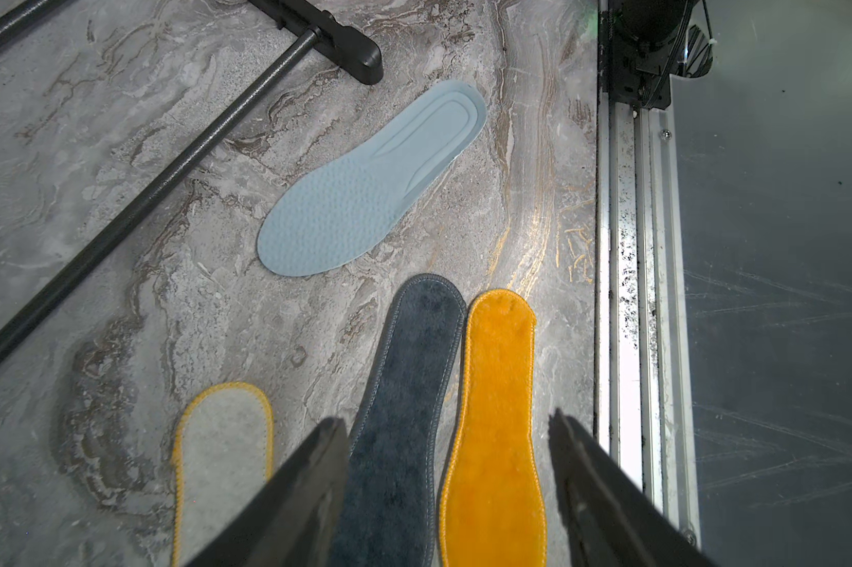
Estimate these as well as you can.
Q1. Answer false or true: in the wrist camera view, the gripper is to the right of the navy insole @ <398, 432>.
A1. true

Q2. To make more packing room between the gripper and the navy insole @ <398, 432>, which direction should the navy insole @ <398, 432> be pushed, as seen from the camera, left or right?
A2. left

